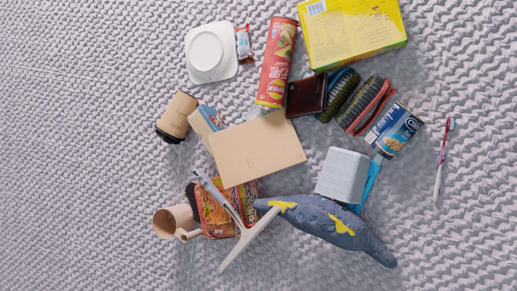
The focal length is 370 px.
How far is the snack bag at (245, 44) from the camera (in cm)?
97.3
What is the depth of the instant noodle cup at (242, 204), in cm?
97.6
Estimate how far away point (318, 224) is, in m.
0.787
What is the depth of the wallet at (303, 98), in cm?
87.9
